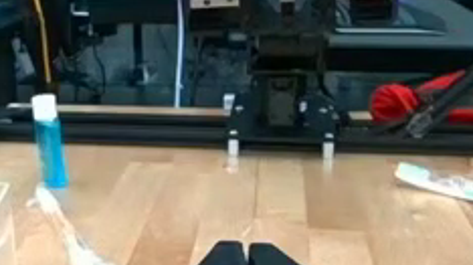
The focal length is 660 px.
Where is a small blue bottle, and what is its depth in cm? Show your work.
Position in the image: (45, 100)
Edges: (43, 93), (55, 188)
Apparent size = sqrt((55 - 43)^2 + (188 - 93)^2) = 96 px
Actual size: about 9.6 cm
Distance = focal length * actual size / apparent size = 660 * 9.6 / 96 = 66.0 cm
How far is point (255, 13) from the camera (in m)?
0.563
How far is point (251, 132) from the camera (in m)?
0.762
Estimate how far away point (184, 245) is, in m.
0.540
